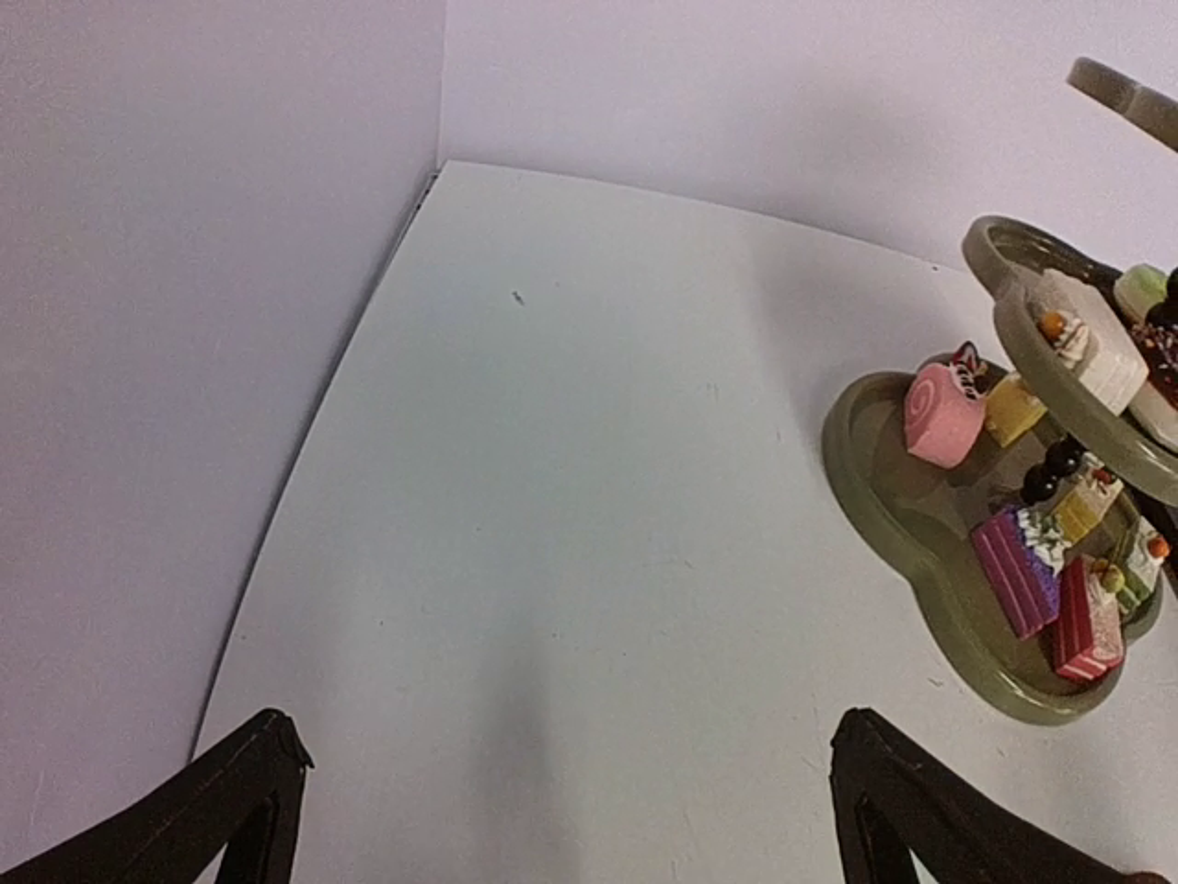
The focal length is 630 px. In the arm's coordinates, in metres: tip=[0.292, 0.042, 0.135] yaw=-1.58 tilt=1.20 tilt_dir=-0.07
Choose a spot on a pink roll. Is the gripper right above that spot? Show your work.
Pink roll: pixel (943, 413)
Going straight down, the gripper lands at: (512, 836)
Gap right in the picture ≈ 0.235 m
Gap up in the picture ≈ 0.203 m
Picture right, in the arm's axes = (cos(yaw), sin(yaw)) = (cos(-1.58), sin(-1.58)) = (-0.009, -1.000)
Picture up, in the arm's axes = (-sin(yaw), cos(yaw)) = (1.000, -0.009)
Move = gap right × picture right + gap up × picture up = 0.235 × (-0.009, -1.000) + 0.203 × (1.000, -0.009) = (0.201, -0.237) m
Target = tip + move = (0.292, 0.042) + (0.201, -0.237) = (0.493, -0.195) m
Length of the move = √(0.201² + (-0.237)²) = 0.311 m
Lined up (within 0.02 m)? 0.311 ≥ 0.02, so no
